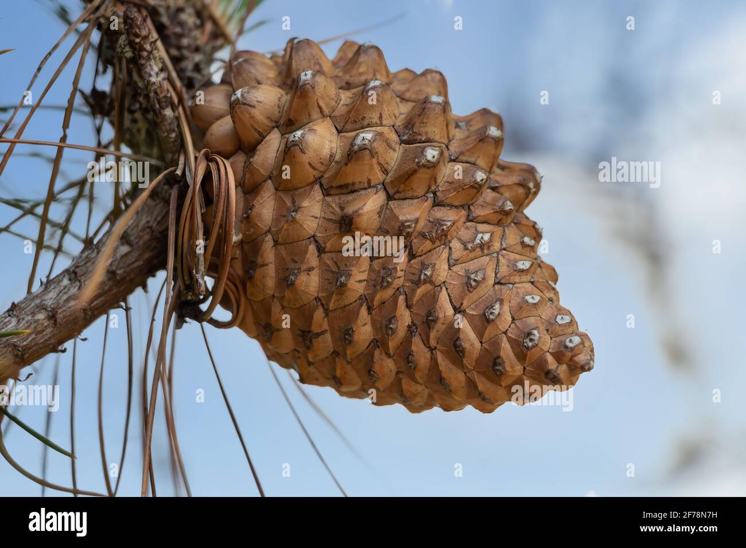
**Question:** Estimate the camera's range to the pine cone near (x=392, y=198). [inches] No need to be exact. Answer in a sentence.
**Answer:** The pine cone near (x=392, y=198) appears at a camera distance of 9 inches.

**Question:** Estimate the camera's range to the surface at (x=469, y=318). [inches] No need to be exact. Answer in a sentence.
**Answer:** The surface at (x=469, y=318) appears at a camera distance of 9 inches.

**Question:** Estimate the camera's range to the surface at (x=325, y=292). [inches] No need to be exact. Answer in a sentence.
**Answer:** The surface at (x=325, y=292) appears at a camera distance of 9 inches.

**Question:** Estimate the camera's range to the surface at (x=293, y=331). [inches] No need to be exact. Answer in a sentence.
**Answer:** The surface at (x=293, y=331) appears at a camera distance of 9 inches.

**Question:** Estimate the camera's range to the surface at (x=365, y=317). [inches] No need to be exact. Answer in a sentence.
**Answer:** The surface at (x=365, y=317) appears at a camera distance of 9 inches.

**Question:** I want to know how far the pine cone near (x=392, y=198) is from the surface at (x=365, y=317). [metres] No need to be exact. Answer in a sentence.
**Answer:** The distance separating the pine cone near (x=392, y=198) and the surface at (x=365, y=317) is roughly 0.03 metres.

